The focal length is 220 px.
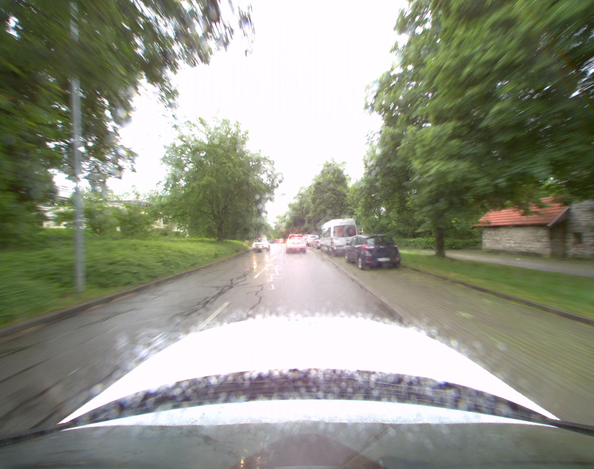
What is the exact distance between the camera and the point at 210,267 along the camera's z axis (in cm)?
1279

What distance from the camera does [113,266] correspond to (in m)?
7.32

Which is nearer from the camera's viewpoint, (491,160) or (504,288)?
(504,288)

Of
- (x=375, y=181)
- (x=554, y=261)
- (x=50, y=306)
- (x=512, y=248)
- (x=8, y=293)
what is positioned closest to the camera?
(x=8, y=293)

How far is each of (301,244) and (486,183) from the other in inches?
560

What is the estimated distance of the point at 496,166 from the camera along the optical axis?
5728 mm

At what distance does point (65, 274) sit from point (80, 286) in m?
1.04

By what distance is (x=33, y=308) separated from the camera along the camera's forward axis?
4601mm

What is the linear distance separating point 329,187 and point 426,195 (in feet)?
102

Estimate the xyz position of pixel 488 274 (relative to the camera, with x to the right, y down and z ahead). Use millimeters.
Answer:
(5729, 1247, 6778)

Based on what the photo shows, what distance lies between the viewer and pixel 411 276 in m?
7.69

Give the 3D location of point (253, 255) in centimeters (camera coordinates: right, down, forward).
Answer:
(-414, 193, 1939)

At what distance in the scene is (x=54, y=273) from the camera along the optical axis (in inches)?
244

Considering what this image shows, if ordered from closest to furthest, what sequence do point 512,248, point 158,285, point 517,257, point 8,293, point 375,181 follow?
point 8,293, point 158,285, point 375,181, point 517,257, point 512,248

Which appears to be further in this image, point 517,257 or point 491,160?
point 517,257

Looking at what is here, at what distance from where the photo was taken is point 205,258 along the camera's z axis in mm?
13176

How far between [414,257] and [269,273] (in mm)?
7648

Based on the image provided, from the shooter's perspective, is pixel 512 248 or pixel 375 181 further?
pixel 512 248

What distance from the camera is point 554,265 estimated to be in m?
12.6

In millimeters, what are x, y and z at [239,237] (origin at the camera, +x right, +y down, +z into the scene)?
(-10705, 691, 38649)

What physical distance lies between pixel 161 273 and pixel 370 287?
7836mm

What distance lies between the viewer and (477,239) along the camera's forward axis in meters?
24.2

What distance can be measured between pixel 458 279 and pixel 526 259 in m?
14.1
